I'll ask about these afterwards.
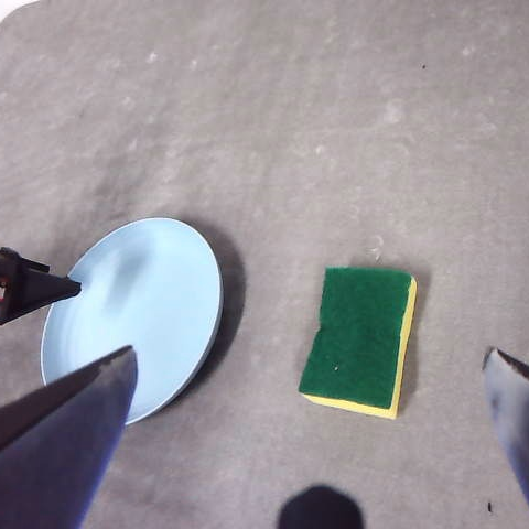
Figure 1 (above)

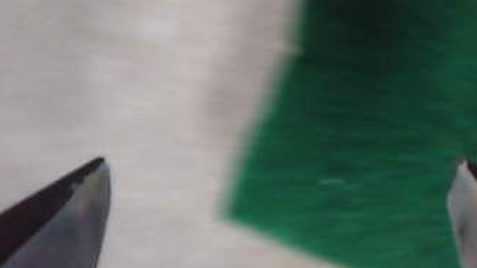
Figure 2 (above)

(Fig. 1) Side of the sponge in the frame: right.
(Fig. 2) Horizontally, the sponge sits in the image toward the right.
